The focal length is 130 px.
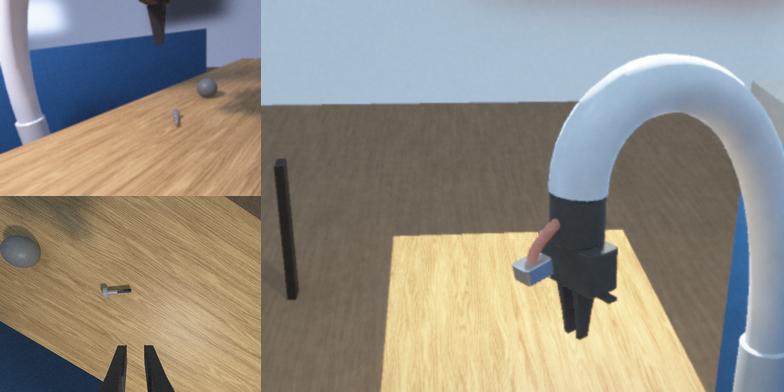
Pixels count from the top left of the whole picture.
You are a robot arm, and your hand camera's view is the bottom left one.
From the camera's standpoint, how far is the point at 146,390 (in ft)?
1.201

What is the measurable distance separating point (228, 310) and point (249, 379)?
18.9cm

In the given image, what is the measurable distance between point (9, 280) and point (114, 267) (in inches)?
10.33

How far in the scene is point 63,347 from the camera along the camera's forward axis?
356 mm

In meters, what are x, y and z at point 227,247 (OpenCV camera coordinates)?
(0.207, -0.099, 0.288)

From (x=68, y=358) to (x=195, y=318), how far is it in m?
0.343

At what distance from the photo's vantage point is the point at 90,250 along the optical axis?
12.03 inches

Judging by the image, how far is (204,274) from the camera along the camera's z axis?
301 mm

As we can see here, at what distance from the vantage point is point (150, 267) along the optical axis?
1.000 ft

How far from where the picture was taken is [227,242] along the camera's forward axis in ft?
0.938

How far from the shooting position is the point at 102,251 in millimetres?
304

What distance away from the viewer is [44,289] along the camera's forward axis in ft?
1.082

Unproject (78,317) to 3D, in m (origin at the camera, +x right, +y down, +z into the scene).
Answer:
(-0.131, 0.057, 0.338)

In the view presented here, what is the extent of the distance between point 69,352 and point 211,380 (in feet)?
1.223

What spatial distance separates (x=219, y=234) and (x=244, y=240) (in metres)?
0.053

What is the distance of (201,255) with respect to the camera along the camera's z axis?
29.4 centimetres

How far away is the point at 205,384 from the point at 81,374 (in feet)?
1.833

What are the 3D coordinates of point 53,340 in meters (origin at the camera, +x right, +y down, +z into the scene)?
(-0.202, 0.122, 0.355)
